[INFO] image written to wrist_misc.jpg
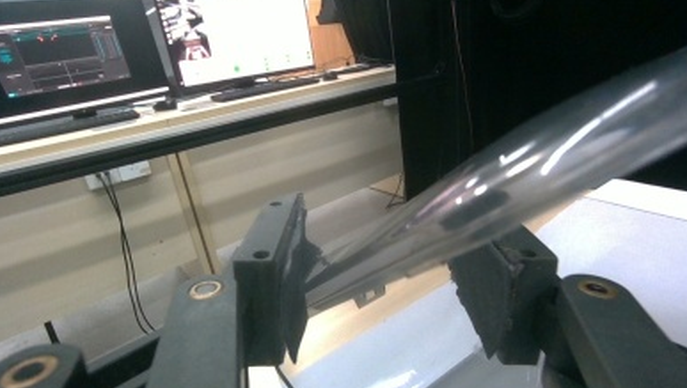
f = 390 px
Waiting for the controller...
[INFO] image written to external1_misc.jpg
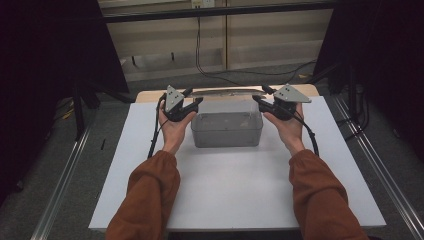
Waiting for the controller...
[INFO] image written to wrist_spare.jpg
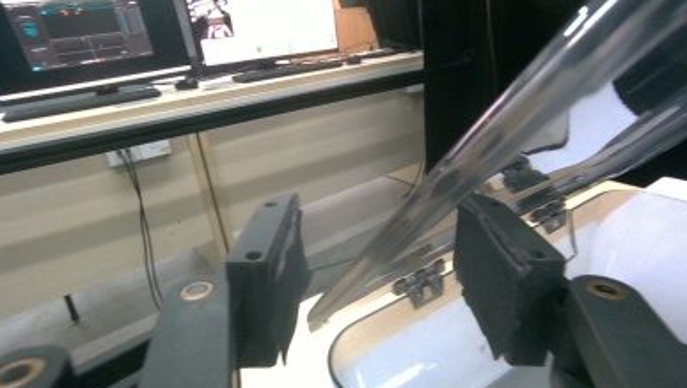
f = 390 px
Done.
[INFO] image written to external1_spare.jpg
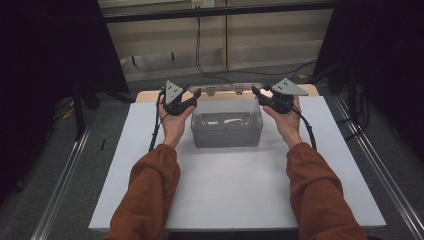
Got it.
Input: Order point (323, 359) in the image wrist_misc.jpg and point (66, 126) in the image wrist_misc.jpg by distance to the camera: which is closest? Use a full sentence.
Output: Looking at point (323, 359) in the image wrist_misc.jpg and point (66, 126) in the image wrist_misc.jpg, the camera sits closer to point (323, 359) in the image wrist_misc.jpg.
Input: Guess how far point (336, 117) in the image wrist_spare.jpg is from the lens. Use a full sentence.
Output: Seen from the camera, point (336, 117) in the image wrist_spare.jpg lies at a depth of 1.50 m.
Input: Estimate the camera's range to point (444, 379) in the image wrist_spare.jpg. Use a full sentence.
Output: Relative to the camera, point (444, 379) in the image wrist_spare.jpg sits at a depth of 0.21 m.
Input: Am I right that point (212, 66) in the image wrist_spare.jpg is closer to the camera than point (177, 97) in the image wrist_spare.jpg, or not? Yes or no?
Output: No.
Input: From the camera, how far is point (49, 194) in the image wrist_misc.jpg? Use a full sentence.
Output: The distance from the camera to point (49, 194) in the image wrist_misc.jpg is 1.04 m.
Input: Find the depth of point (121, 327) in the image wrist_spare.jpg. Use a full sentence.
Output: Along the camera's viewing axis, point (121, 327) in the image wrist_spare.jpg is 1.34 m out.
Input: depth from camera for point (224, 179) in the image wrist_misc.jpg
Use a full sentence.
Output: Judging by eye, point (224, 179) in the image wrist_misc.jpg is 1.36 m from the camera.
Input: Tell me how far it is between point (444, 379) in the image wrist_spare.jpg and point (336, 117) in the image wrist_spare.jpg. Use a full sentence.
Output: A string stretched from point (444, 379) in the image wrist_spare.jpg to point (336, 117) in the image wrist_spare.jpg would measure 1.35 m.
